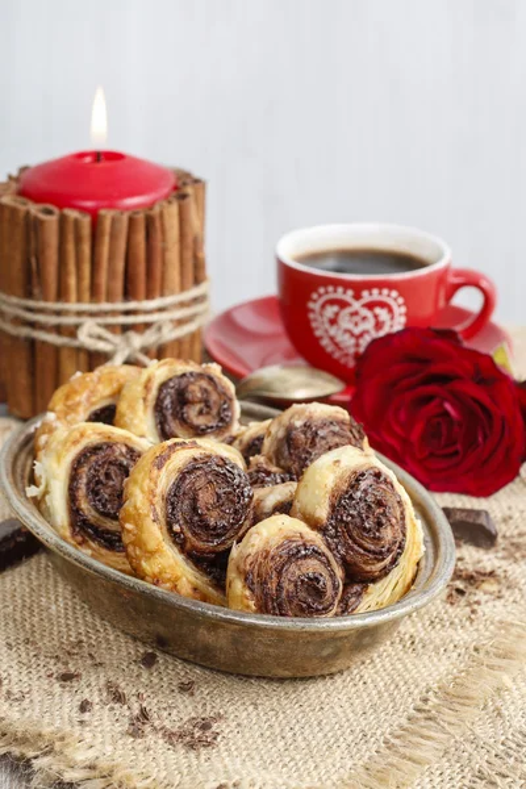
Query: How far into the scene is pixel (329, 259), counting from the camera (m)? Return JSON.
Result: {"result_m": 0.792}
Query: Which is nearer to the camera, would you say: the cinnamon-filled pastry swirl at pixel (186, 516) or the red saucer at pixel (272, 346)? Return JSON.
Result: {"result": "cinnamon-filled pastry swirl"}
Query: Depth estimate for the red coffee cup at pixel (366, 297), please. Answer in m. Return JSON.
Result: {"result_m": 0.744}
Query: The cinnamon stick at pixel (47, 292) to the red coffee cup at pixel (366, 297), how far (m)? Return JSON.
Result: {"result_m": 0.138}
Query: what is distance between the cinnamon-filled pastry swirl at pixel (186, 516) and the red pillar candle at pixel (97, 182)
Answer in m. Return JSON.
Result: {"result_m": 0.208}
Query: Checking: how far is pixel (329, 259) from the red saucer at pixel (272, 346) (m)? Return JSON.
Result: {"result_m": 0.049}
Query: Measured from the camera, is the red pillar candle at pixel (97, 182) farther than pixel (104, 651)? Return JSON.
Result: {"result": true}
